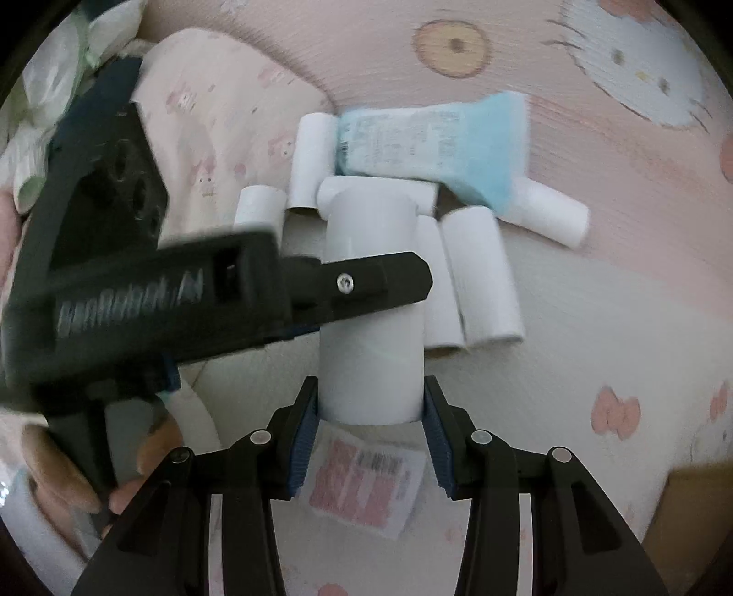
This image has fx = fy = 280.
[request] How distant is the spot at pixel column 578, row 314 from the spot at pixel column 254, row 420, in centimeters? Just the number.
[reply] 22.2
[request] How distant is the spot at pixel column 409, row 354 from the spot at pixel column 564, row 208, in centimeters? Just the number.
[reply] 16.5
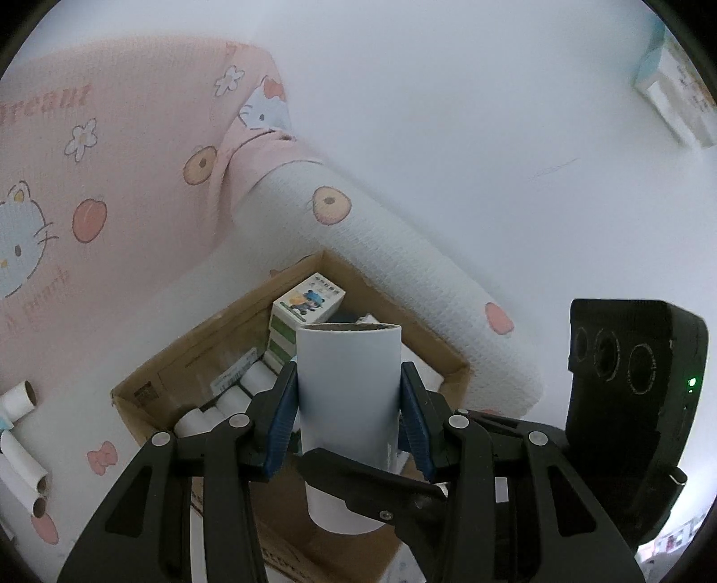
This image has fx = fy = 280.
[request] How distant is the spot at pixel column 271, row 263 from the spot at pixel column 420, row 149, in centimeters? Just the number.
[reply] 29.2
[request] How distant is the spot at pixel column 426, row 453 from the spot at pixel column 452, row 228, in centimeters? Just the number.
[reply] 36.6
